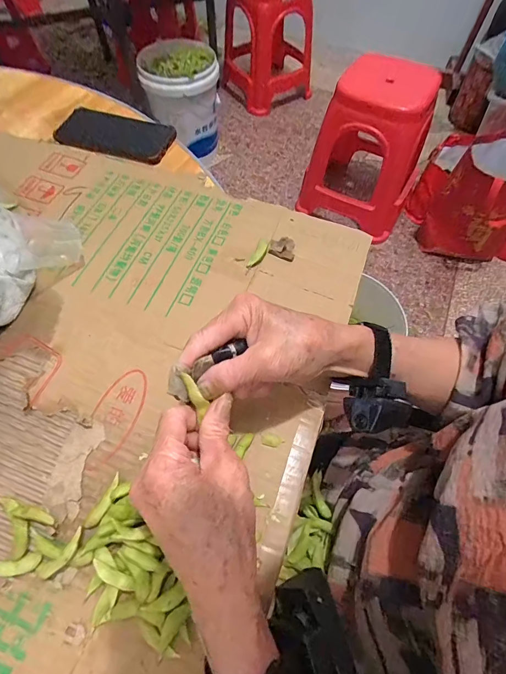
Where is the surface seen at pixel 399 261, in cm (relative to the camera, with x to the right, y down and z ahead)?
(52.9, -27.3, 131.0)

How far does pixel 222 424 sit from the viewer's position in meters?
0.261

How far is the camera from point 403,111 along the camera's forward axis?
3.541 feet

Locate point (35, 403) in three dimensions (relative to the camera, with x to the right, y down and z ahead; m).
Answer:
(-0.204, 0.063, 0.340)

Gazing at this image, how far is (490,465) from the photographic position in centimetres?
25.9

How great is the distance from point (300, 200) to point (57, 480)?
1297 mm

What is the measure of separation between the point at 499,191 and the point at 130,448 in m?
1.208

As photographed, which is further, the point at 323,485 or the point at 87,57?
the point at 87,57

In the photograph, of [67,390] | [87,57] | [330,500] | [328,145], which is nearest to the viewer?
[67,390]

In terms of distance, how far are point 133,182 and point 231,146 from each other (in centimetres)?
124.3

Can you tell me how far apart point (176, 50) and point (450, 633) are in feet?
5.221

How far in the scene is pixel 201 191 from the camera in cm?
47.7

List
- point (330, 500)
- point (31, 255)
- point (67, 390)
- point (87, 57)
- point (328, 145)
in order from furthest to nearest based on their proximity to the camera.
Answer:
point (87, 57)
point (328, 145)
point (330, 500)
point (31, 255)
point (67, 390)

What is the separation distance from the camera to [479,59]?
1421mm

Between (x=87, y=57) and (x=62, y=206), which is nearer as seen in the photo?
(x=62, y=206)

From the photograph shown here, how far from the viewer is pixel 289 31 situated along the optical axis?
148.9 centimetres

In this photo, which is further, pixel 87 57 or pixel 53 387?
pixel 87 57

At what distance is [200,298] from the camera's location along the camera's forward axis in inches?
15.47

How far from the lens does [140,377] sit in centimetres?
35.6

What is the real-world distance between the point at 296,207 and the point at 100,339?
3.900 ft

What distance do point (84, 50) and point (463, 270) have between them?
2025mm

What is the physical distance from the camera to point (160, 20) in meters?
1.543

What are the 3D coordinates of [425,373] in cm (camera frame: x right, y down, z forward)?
(16.0, 3.4, 33.5)
